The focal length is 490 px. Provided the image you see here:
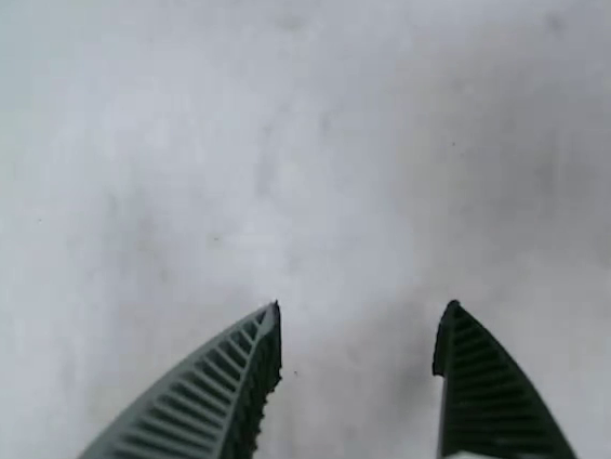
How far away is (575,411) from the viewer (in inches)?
4.72

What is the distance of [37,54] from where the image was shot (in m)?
0.221

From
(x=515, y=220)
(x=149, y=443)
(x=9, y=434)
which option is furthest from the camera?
(x=9, y=434)

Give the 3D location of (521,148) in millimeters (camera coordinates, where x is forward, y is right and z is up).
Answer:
(137, 60, 22)

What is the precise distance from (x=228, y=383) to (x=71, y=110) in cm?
15.9

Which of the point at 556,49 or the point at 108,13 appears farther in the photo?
the point at 108,13

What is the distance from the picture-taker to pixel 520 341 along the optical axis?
0.421 ft

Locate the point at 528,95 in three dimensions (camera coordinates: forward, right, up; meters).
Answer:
(0.138, 0.063, 0.038)

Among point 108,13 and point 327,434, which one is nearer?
point 327,434

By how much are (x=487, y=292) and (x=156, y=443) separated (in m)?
0.092

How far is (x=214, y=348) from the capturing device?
0.107 meters

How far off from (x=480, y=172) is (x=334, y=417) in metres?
0.083

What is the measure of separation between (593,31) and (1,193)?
0.745 feet

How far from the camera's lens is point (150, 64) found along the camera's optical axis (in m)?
0.196

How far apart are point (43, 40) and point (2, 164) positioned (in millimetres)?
58

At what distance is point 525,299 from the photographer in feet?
0.426

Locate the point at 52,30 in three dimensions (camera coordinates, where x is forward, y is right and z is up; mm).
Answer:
(220, -113, 88)

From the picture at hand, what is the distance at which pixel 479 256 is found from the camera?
0.136 meters

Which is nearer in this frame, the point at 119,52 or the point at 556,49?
the point at 556,49

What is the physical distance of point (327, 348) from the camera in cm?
14.7

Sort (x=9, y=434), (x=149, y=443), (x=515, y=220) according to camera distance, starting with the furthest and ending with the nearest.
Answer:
(x=9, y=434), (x=515, y=220), (x=149, y=443)

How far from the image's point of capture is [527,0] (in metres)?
0.142

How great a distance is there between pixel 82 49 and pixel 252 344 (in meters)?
0.170
